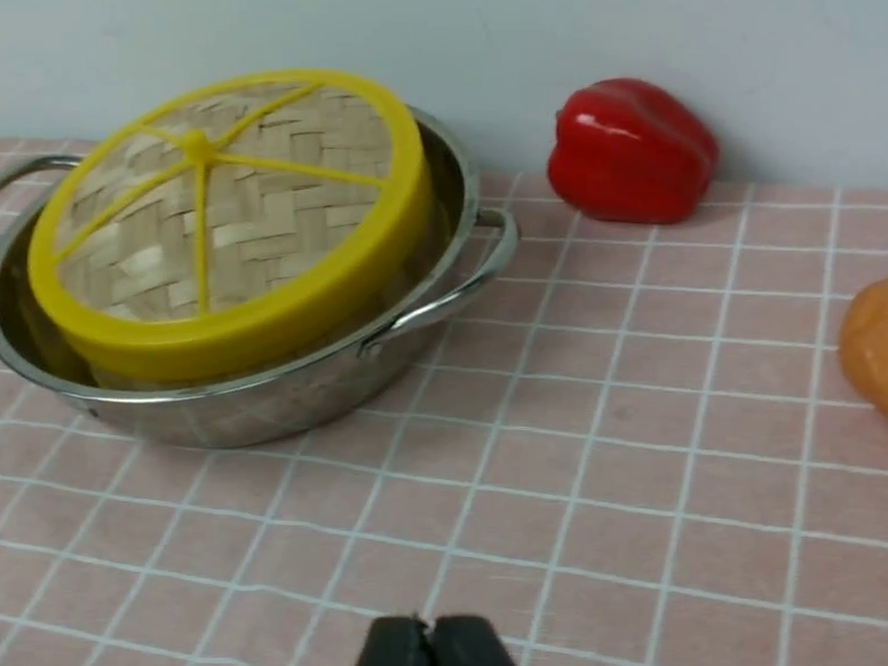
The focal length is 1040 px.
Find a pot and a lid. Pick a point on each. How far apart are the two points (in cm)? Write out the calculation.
Pot: at (248, 410), depth: about 49.8 cm
Lid: at (232, 221), depth: about 51.4 cm
Offset across the image: about 9.4 cm
Depth offset = 51.4 - 49.8 = 1.6 cm
Straight-line distance = sqrt(offset across the image^2 + depth offset^2) = sqrt(9.4^2 + 1.6^2) = 9.5 cm
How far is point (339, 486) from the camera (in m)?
0.517
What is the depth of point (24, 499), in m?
0.566
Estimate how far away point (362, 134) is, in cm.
54.6
